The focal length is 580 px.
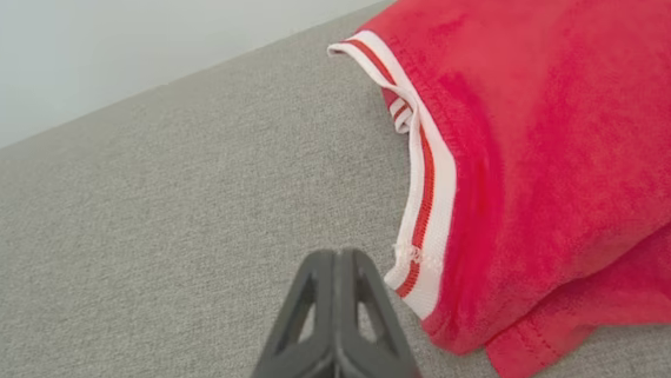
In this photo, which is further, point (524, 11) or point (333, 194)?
point (333, 194)

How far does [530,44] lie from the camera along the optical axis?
196mm

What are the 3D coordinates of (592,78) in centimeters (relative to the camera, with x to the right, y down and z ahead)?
(7.9, -3.4, 17.4)

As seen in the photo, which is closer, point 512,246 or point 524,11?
point 512,246

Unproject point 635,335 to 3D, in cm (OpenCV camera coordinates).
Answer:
(9.0, 4.4, 16.9)

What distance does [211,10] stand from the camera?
590 mm

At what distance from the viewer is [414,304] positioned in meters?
0.166

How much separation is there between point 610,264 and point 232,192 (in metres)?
0.173

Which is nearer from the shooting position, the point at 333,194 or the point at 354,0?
the point at 333,194

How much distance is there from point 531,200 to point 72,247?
0.759 ft

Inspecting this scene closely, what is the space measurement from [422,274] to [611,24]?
0.098 m

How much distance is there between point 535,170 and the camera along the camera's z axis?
6.74 inches

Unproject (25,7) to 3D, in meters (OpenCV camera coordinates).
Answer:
(-0.308, -0.180, 0.582)

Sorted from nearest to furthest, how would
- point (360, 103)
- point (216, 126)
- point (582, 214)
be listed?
point (582, 214)
point (360, 103)
point (216, 126)

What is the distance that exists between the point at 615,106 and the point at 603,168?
0.021m

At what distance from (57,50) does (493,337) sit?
584mm

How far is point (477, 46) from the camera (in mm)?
215

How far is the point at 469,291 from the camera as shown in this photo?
169 millimetres

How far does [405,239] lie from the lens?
17.0cm

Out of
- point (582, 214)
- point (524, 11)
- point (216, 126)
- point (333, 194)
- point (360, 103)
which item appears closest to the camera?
point (582, 214)

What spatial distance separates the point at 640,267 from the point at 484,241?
0.046 m

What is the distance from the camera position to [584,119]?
17.1 centimetres

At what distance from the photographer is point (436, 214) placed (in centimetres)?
17.6
